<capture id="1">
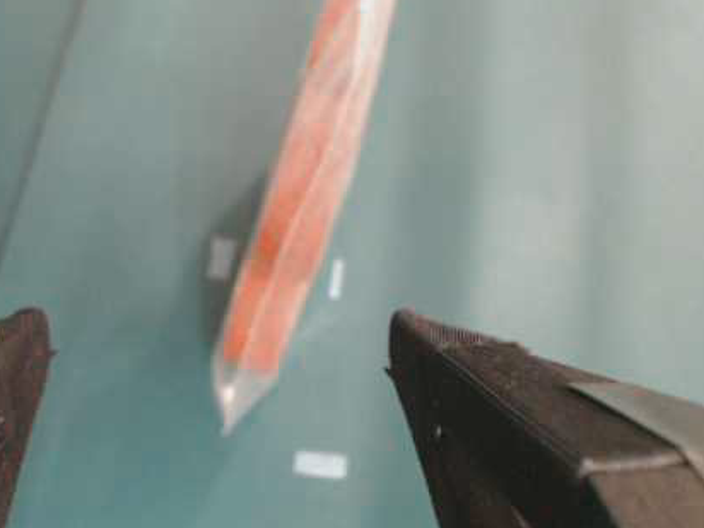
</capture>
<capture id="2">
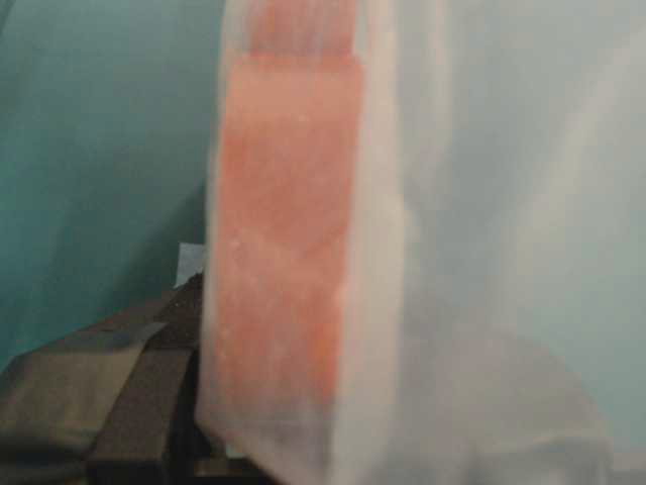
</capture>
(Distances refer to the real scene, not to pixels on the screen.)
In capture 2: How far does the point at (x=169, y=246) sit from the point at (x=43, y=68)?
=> 8.6cm
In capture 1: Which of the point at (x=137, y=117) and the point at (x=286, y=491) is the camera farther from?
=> the point at (x=137, y=117)
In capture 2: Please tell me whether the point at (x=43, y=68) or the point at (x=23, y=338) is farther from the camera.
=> the point at (x=43, y=68)
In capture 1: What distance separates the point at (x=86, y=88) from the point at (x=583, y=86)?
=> 21.8cm
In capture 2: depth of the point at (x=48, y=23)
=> 24.2cm
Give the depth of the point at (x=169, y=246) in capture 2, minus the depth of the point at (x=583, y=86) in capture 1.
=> -28.7cm
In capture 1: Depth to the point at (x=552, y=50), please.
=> 50.3cm
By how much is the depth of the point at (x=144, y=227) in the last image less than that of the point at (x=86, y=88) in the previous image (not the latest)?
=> 25.3cm
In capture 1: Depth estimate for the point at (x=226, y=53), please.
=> 48.2cm
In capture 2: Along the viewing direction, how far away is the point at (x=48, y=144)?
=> 21.7cm
